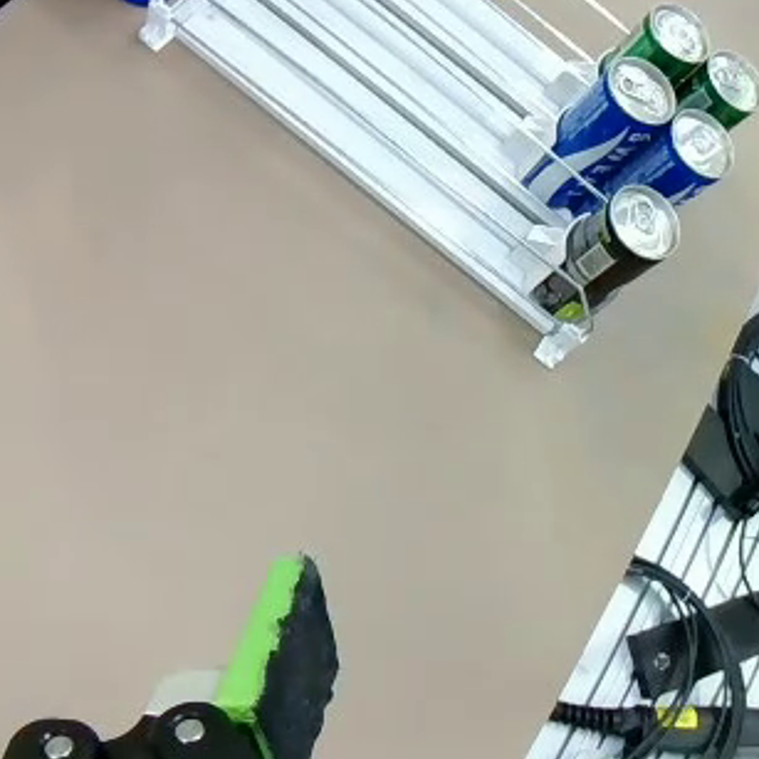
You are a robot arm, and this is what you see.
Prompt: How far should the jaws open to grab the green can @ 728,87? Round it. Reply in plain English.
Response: The estimated width of the green can @ 728,87 is 5 cm.

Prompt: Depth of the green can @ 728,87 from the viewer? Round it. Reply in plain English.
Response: The z-distance from the camera to the green can @ 728,87 is 61 cm.

